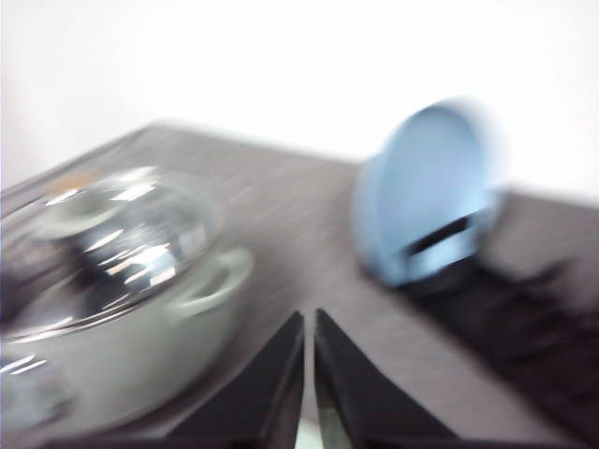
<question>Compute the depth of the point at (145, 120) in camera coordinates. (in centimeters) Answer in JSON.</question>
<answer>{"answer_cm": 107.6}</answer>
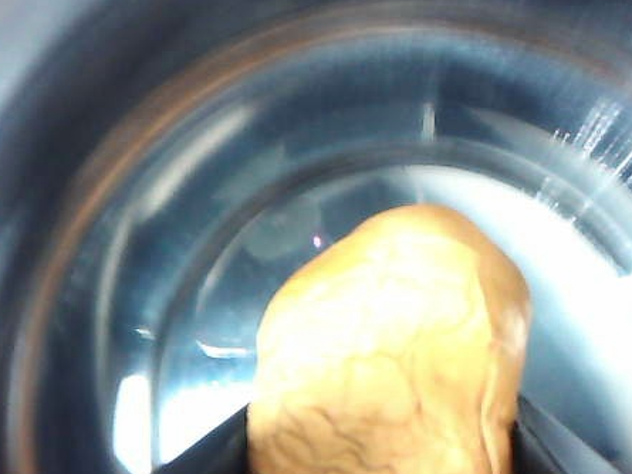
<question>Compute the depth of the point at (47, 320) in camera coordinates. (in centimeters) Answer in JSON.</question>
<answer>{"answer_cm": 16.6}</answer>
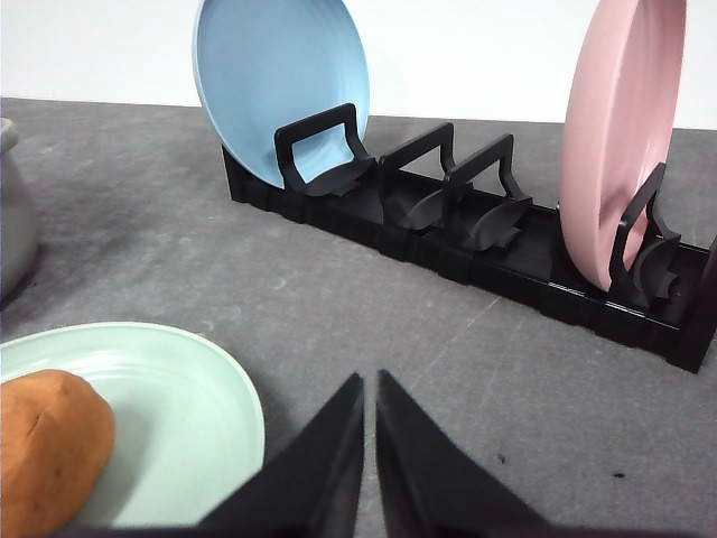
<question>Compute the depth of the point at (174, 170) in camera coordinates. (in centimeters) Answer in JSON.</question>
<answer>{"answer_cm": 55.8}</answer>
